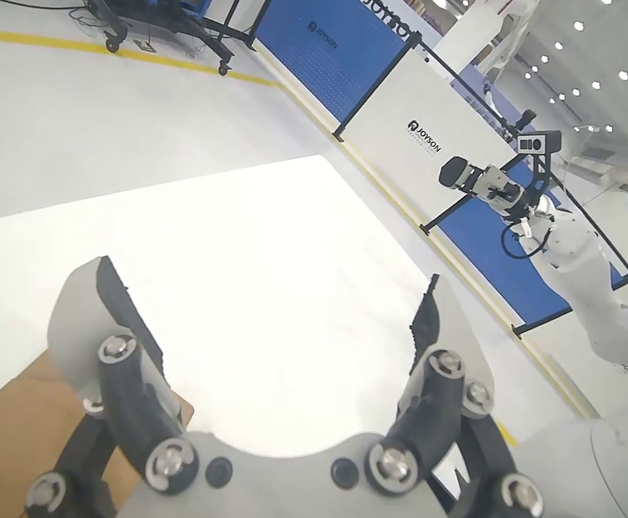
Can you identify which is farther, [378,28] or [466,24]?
[466,24]

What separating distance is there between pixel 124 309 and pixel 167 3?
3063 millimetres

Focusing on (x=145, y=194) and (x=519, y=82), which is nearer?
(x=145, y=194)

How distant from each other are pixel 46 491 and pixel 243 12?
4.217 m

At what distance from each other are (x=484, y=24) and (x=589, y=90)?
2614 millimetres

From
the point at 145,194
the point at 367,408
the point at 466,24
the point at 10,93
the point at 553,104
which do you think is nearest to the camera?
the point at 145,194

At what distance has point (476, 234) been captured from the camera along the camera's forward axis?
10.577ft

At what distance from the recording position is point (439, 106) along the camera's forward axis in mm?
2915

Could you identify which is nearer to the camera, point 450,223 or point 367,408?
point 367,408

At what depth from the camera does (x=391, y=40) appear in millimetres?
2886

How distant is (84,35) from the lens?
5.092 feet

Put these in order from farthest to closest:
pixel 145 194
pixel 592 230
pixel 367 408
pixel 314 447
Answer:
pixel 592 230 > pixel 367 408 > pixel 145 194 > pixel 314 447

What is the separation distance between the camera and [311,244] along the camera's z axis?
0.607 m

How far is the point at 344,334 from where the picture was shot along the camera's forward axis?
0.519m

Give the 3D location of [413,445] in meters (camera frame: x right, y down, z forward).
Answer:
(0.022, 0.041, 0.064)

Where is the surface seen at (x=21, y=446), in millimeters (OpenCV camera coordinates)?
(-206, 133, 173)

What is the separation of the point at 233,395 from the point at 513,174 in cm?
334.2

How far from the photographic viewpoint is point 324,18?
305.7cm

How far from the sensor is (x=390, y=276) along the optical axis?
0.765 meters

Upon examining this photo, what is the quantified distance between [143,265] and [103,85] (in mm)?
1666

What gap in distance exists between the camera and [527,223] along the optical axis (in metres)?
0.522

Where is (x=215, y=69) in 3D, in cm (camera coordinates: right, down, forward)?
(-83.4, -161.2, 242.3)

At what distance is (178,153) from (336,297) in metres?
1.338
